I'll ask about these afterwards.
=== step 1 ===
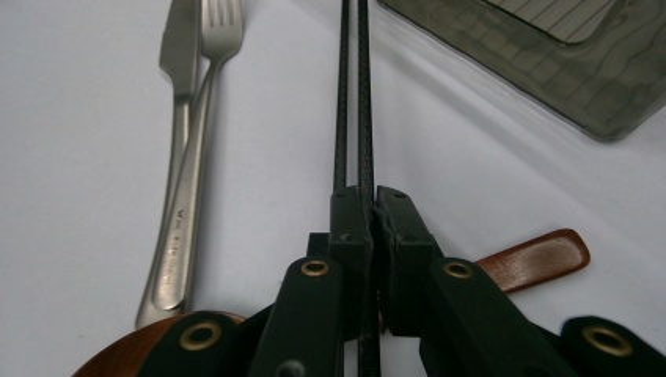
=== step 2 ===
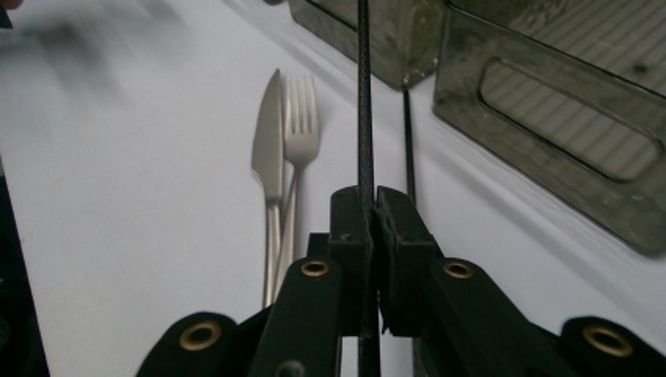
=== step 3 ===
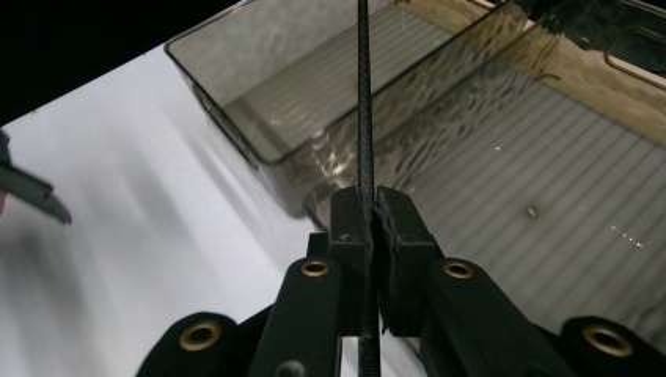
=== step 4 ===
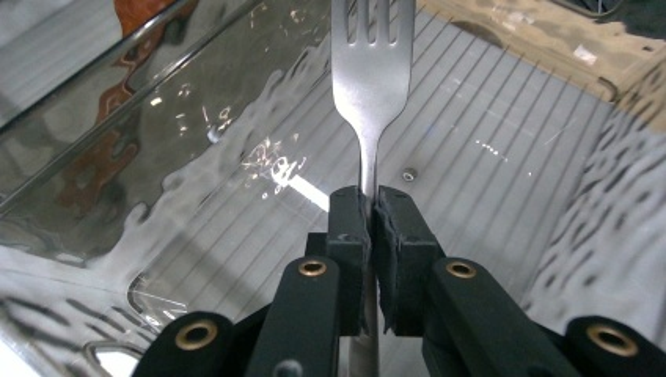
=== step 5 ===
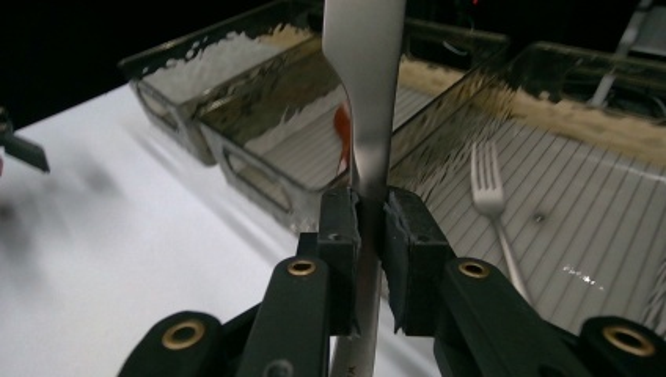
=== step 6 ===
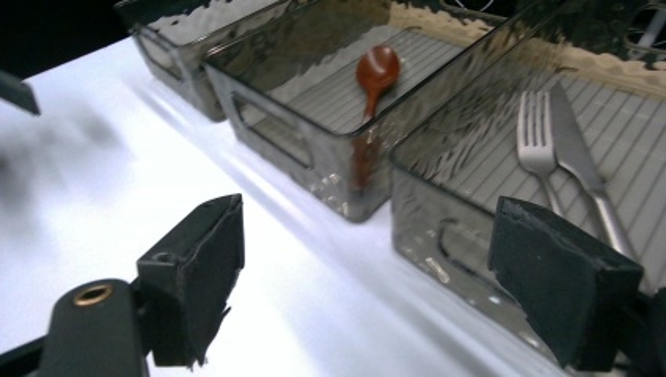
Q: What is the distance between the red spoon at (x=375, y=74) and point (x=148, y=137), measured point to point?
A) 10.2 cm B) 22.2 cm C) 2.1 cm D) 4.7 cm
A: B
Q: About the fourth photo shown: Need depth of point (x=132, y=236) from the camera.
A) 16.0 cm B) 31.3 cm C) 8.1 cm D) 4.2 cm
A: A
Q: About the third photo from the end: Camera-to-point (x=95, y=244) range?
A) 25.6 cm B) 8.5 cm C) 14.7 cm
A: C
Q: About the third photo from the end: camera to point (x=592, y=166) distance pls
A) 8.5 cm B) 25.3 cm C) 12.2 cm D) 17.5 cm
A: D
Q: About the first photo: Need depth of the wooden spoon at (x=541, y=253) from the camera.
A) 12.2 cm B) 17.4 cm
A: A
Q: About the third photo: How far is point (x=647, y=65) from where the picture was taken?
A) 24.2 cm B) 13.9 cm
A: A
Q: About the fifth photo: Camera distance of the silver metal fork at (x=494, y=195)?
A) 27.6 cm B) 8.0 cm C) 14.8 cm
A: A
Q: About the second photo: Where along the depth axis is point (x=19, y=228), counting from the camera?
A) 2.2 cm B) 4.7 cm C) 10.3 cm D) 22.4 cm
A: D
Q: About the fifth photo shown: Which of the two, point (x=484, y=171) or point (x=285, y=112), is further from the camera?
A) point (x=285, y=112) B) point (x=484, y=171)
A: A
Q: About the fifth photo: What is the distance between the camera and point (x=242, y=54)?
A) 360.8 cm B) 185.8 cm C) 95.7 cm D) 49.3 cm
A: D
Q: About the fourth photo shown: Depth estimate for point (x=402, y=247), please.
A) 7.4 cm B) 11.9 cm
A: A
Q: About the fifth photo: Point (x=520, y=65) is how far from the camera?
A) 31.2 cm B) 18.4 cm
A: A
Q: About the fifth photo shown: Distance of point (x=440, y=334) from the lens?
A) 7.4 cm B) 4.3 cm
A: A
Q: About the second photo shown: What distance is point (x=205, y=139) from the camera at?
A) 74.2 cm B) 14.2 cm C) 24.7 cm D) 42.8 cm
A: C
